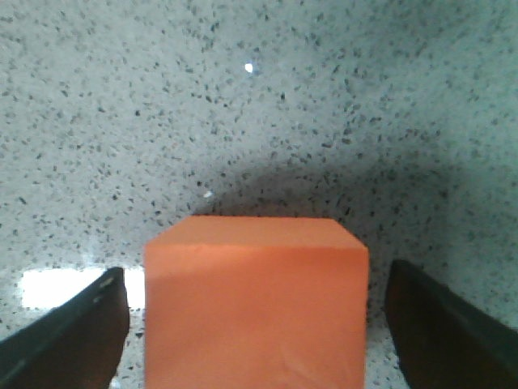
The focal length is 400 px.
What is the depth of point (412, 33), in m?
0.162
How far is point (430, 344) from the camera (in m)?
0.090
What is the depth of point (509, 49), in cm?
16.1
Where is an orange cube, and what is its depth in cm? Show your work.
Location: (256, 300)
Edge pixels: (146, 302), (366, 302)
Size in pixels = 366 − 146 = 220 px
Real size ≈ 5.7 cm
Distance from the camera = focal length × real size ÷ size in pixels = 400 × 5.7 ÷ 220 = 10.4 cm
